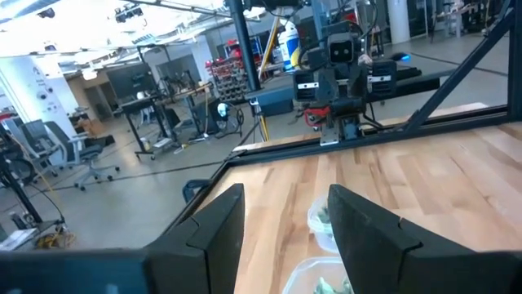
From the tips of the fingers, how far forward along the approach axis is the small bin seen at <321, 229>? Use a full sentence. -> Counting only the direction the gripper points, the small bin seen at <321, 229> is ahead of the jaw tips by 19.9 cm.
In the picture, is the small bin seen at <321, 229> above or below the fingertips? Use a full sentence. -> The small bin seen at <321, 229> appears below the fingertips in the picture.
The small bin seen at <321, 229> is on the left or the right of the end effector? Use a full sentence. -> Compared with the jaws, the small bin seen at <321, 229> is off to the right.
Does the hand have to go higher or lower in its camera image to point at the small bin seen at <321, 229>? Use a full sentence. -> For pointing at the small bin seen at <321, 229>, the required shift in the wrist image is down.
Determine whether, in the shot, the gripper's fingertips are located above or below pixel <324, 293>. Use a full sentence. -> The gripper's fingertips appear above pixel <324, 293> in the shot.
